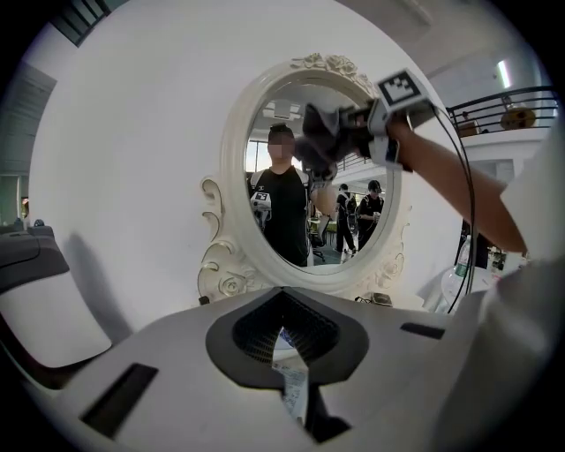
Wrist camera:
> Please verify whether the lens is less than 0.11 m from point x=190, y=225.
no
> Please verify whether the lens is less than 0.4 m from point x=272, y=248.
yes
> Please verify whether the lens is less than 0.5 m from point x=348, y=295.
yes
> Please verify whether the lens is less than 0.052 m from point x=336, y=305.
no
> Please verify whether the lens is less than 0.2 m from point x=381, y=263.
no
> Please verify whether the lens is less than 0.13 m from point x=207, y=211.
no
